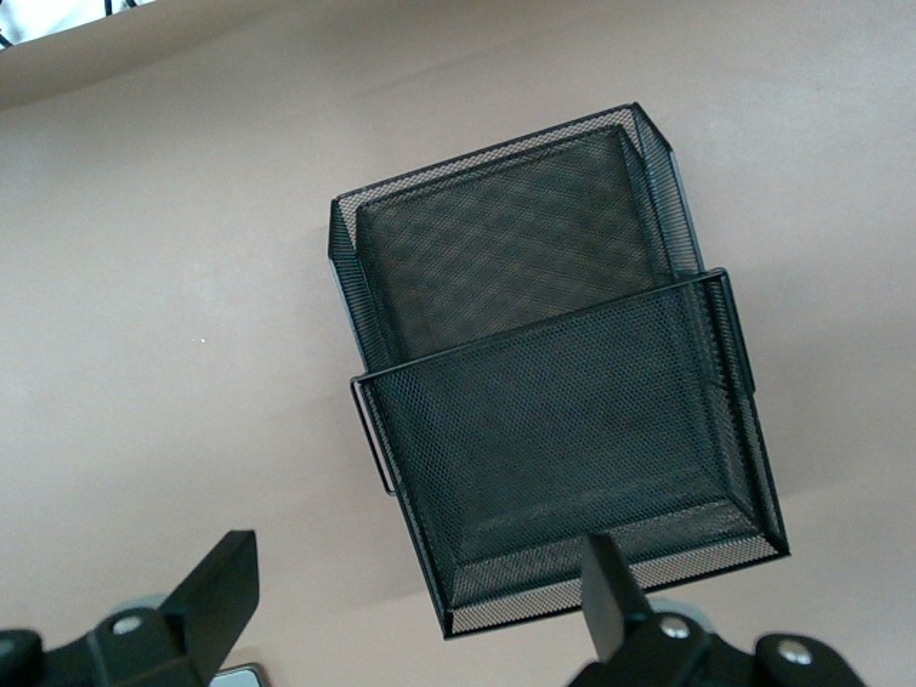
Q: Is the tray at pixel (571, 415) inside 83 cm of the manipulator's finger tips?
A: Yes.
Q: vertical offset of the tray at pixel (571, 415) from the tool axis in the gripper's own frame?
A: Down 4.7 cm.
